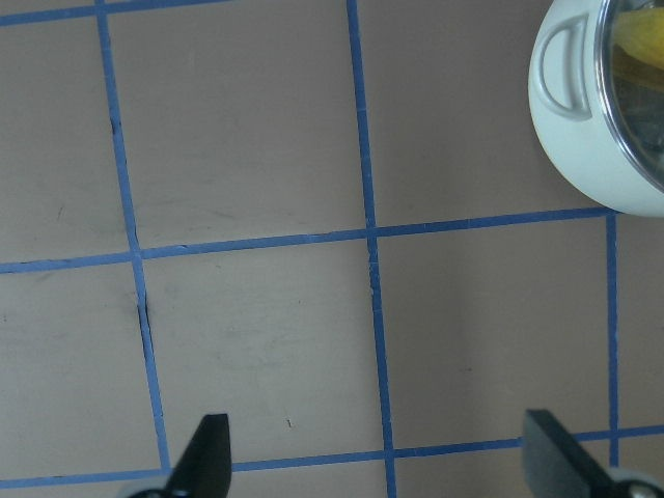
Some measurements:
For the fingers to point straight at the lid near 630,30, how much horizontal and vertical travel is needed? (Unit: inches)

Right by 8.8 inches / up by 8.3 inches

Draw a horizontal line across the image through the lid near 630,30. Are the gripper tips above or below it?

Below

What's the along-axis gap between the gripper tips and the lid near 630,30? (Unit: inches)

9.6 inches

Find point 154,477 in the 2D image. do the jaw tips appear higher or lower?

Higher

